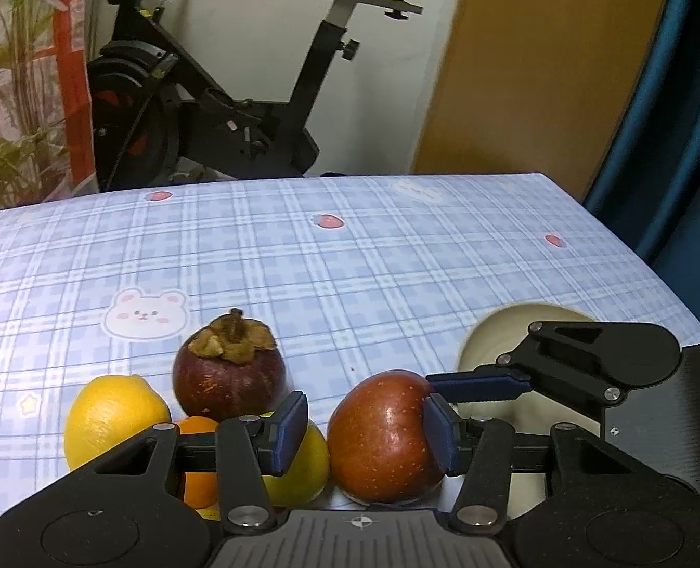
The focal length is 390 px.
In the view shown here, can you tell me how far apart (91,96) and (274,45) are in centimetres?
57.6

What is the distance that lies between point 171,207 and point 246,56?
3.173 ft

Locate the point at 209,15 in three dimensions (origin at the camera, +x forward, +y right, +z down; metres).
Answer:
(0.959, -0.448, -0.858)

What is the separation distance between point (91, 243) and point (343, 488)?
292 mm

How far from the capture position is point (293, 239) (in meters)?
0.33

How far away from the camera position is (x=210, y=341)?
17.1cm

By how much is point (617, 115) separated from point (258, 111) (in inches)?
31.98

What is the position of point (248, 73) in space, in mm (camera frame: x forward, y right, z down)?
(1082, -325, -675)

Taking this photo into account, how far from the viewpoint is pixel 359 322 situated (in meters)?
0.27

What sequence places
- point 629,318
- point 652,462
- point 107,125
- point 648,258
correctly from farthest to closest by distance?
point 107,125 > point 648,258 > point 629,318 > point 652,462

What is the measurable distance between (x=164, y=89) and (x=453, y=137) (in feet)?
2.53

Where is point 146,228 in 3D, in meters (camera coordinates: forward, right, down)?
(0.314, -0.183, -0.052)

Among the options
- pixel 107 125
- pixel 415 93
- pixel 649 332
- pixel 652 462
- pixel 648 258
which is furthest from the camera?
pixel 415 93

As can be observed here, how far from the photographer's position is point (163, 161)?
100.8cm

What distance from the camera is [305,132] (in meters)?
0.95

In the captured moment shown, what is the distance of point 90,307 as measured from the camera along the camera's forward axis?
0.786 feet

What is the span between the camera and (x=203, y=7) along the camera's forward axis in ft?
3.09

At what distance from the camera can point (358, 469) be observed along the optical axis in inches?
5.85

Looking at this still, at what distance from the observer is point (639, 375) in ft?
0.43

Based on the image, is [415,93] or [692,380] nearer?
[692,380]

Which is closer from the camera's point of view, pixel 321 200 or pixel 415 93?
pixel 321 200

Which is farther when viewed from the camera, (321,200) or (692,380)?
(321,200)

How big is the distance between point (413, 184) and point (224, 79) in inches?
38.65
